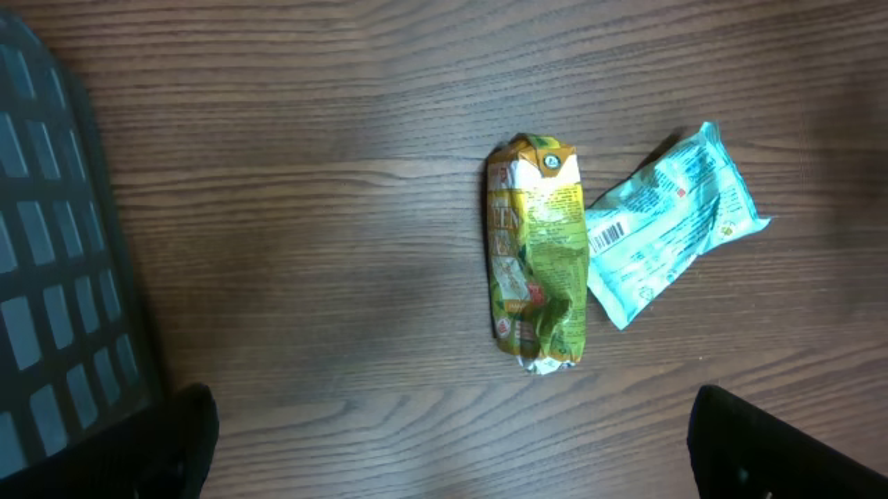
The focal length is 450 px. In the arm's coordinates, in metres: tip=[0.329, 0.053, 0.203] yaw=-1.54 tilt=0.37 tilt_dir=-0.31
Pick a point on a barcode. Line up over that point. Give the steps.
Barcode: at (612, 234)
Where the gripper would land: (405, 266)
Gap right in the picture ~ 0.134 m
Gap up in the picture ~ 0.023 m
Picture right, in the arm's axes = (cos(yaw), sin(yaw)) = (cos(-1.54), sin(-1.54)) = (0.031, -1.000)
Picture up, in the arm's axes = (-sin(yaw), cos(yaw)) = (1.000, 0.031)
Move = gap right * picture right + gap up * picture up = 0.134 * (0.031, -1.000) + 0.023 * (1.000, 0.031) = (0.027, -0.133) m
New position = tip + move = (0.329, 0.053) + (0.027, -0.133) = (0.356, -0.080) m
Distance to move = sqrt(0.027**2 + (-0.133)**2) = 0.136 m
Already lined up (within 0.02 m)? 0.136 >= 0.02, so no
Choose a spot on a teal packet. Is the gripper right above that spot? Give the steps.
Teal packet: at (680, 209)
Where the gripper would land: (405, 266)
Gap right in the picture ~ 0.179 m
Gap up in the picture ~ 0.040 m
Picture right, in the arm's axes = (cos(yaw), sin(yaw)) = (cos(-1.54), sin(-1.54)) = (0.031, -1.000)
Picture up, in the arm's axes = (-sin(yaw), cos(yaw)) = (1.000, 0.031)
Move = gap right * picture right + gap up * picture up = 0.179 * (0.031, -1.000) + 0.040 * (1.000, 0.031) = (0.046, -0.178) m
New position = tip + move = (0.329, 0.053) + (0.046, -0.178) = (0.375, -0.125) m
Distance to move = sqrt(0.046**2 + (-0.178)**2) = 0.184 m
Lined up (within 0.02 m)? 0.184 >= 0.02, so no
